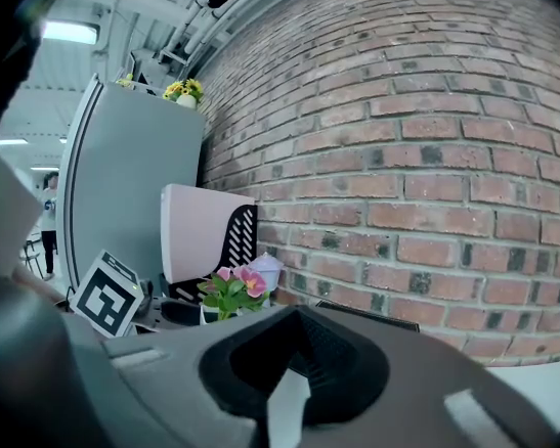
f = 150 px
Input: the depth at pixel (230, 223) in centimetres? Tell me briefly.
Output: About 39.5 centimetres from the camera.
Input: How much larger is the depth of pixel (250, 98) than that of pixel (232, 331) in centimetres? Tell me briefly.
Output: Something like 46.1 centimetres.
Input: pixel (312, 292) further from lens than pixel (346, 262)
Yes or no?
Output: yes
